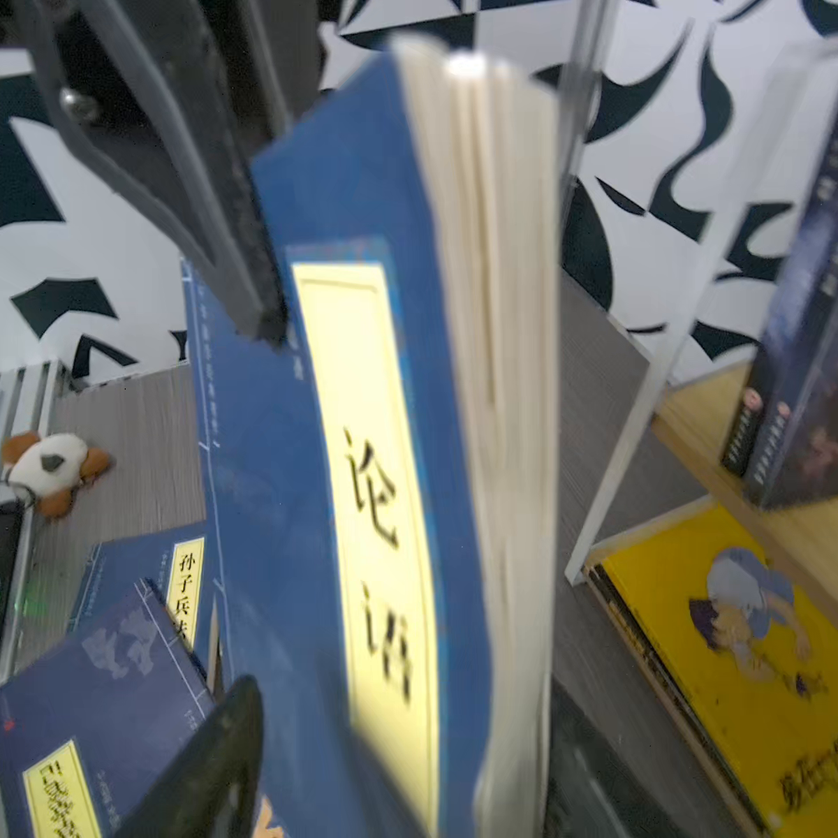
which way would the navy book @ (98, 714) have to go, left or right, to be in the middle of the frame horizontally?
right

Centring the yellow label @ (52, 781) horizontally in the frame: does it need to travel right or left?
right

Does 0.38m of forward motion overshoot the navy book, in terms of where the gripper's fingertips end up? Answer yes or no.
yes

